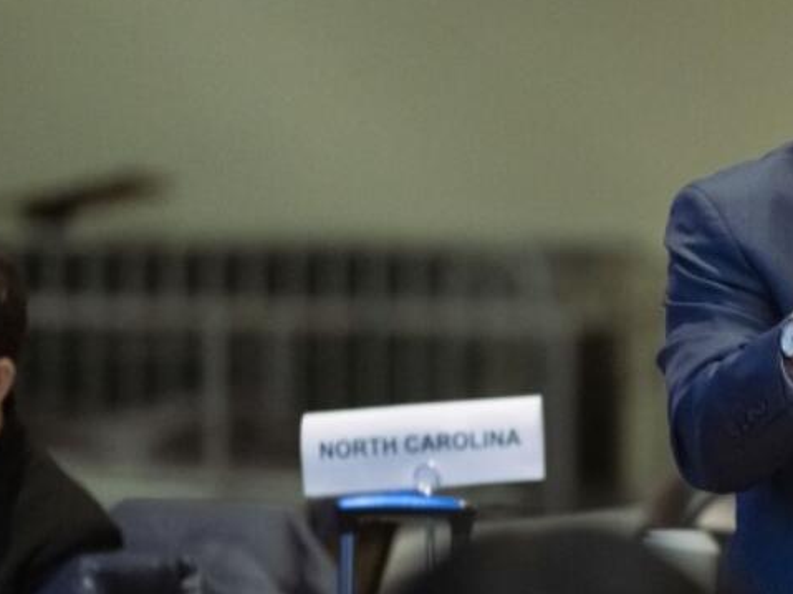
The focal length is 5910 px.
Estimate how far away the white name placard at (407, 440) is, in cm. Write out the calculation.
Edge pixels: (299, 457), (545, 440)
True size ≈ 31.9 cm
Size in the image = sqrt((545 - 299)^2 + (457 - 440)^2) = 247 px
Depth = focal length * true size / size in the image = 5910 * 31.9 / 247 = 763.3 cm
